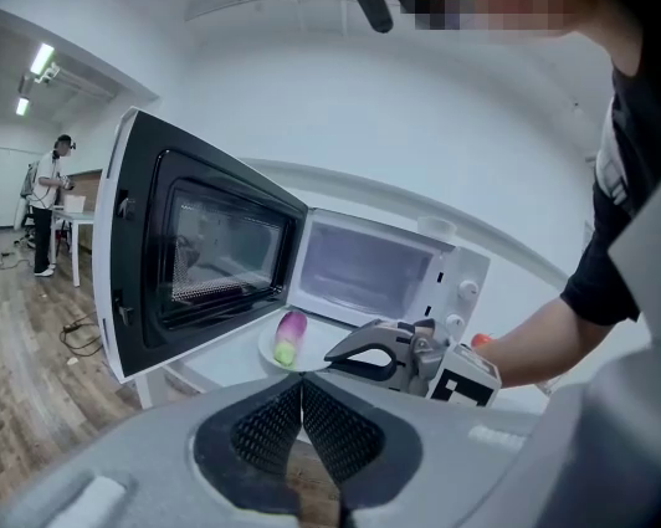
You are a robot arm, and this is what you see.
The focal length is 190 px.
### In the actual world, the point at (241, 391) is how far from the point at (254, 137)?
Measured in 3D, the distance from the point at (241, 391) to the point at (254, 137) is 185.5 centimeters.

### Of the point at (308, 107) and the point at (295, 291), which sits deeper in the scene?
Of the point at (308, 107) and the point at (295, 291), the one sitting further away is the point at (308, 107).

### Please report the distance between the lens and the point at (186, 190).
Relative to the camera, the point at (186, 190) sits at a depth of 14.8 centimeters.

### I want the depth gap: how far behind the point at (236, 224) is the point at (254, 137)?
The range offset of the point at (254, 137) beyond the point at (236, 224) is 114.8 centimeters.

### Which has the lower depth value, the point at (241, 391) or the point at (418, 287)?
In the comparison between the point at (241, 391) and the point at (418, 287), the closer to the camera is the point at (241, 391).

